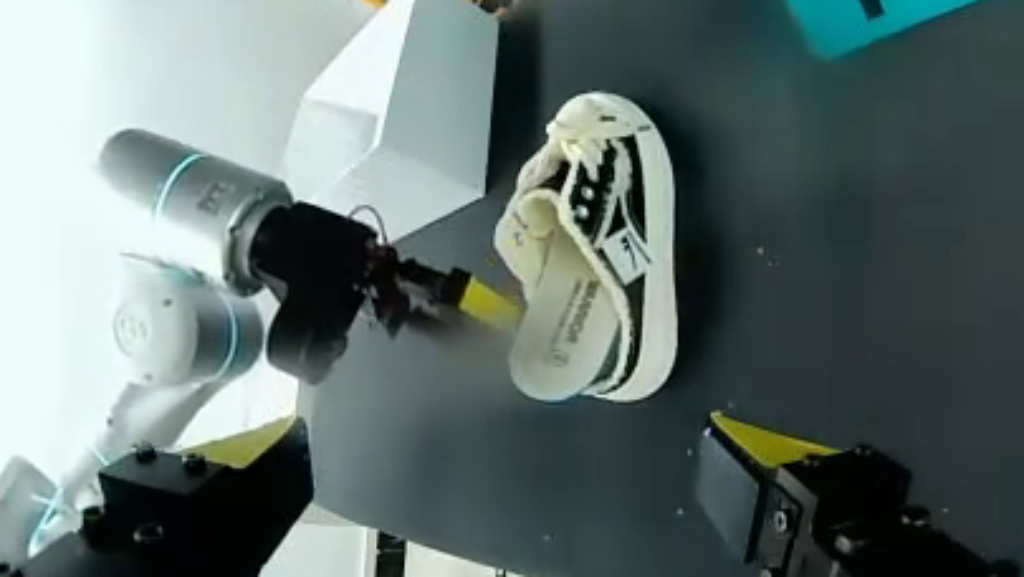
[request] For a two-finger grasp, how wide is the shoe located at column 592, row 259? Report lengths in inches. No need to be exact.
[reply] 5 in
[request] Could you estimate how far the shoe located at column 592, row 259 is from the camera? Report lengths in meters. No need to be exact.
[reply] 0.32 m
